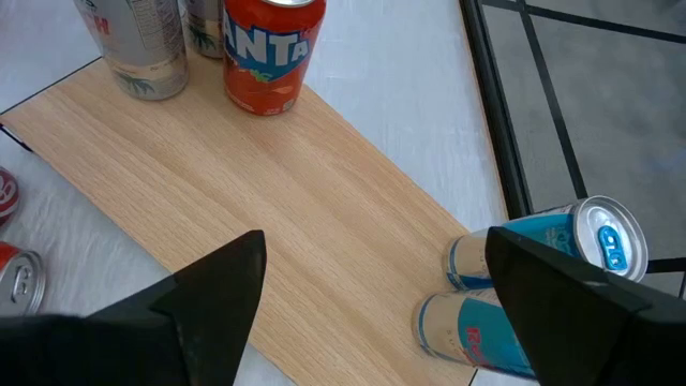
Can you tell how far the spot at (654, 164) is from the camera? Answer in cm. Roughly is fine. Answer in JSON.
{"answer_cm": 188}
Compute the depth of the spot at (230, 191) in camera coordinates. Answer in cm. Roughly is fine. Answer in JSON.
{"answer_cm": 28}
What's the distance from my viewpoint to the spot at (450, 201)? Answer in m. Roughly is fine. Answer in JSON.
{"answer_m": 0.39}
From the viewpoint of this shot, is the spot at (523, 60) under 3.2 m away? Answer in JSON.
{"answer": true}
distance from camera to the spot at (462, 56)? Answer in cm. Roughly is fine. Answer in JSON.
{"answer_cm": 47}
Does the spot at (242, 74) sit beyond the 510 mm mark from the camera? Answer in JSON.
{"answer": false}
